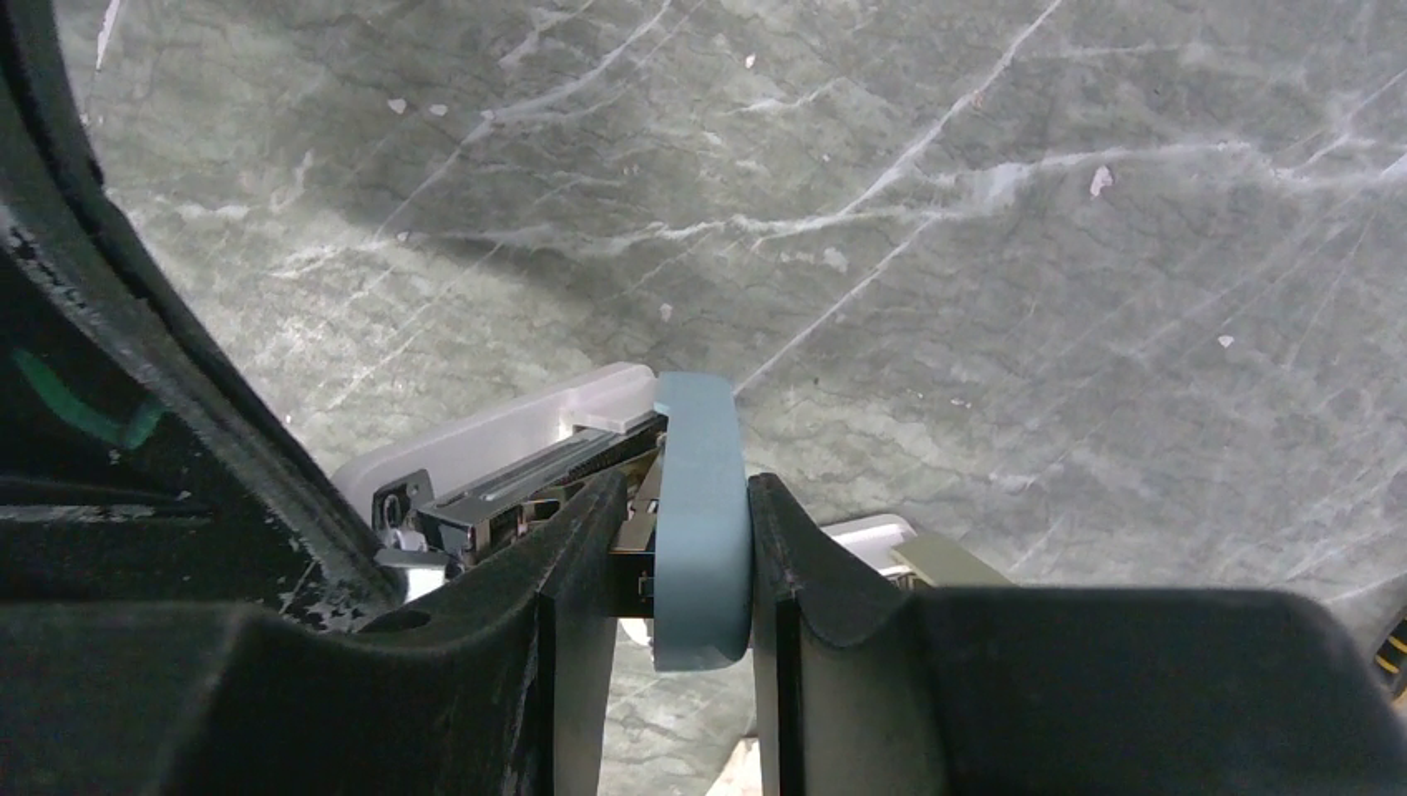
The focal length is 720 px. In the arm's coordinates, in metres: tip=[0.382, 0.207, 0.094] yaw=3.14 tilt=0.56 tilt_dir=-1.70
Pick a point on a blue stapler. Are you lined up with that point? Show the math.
Blue stapler: pixel (697, 451)
Spot straight below the gripper: (688, 484)
Offset right in the picture ~ 0.002 m
Offset up in the picture ~ 0.008 m
Picture right, in the arm's axes = (cos(yaw), sin(yaw)) = (cos(3.14), sin(3.14)) = (-1.000, 0.002)
Picture up, in the arm's axes = (-sin(yaw), cos(yaw)) = (-0.002, -1.000)
Move = offset right * picture right + offset up * picture up = 0.002 * (-1.000, 0.002) + 0.008 * (-0.002, -1.000) = (-0.002, -0.008) m
New position = tip + move = (0.382, 0.207) + (-0.002, -0.008) = (0.380, 0.199) m
Distance to move = sqrt((-0.002)**2 + (-0.008)**2) = 0.008 m
Lined up (within 0.02 m)? 0.008 < 0.02, so yes
